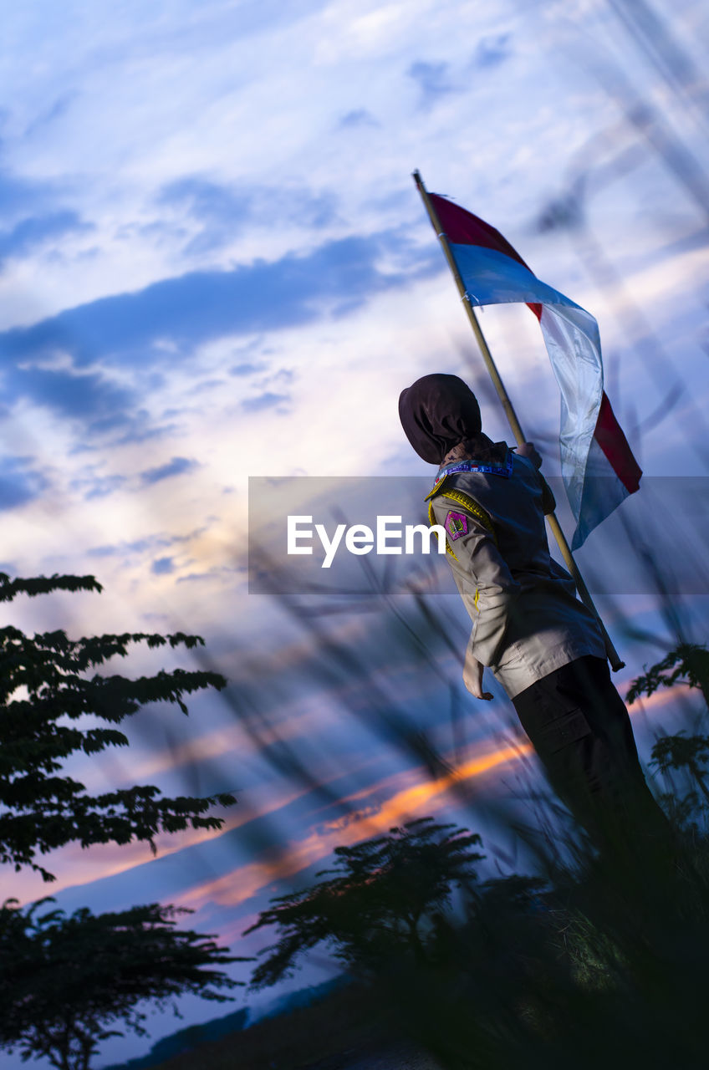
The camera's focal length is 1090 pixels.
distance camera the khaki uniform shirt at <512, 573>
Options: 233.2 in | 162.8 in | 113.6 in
113.6 in
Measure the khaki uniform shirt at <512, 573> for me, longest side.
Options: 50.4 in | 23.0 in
23.0 in
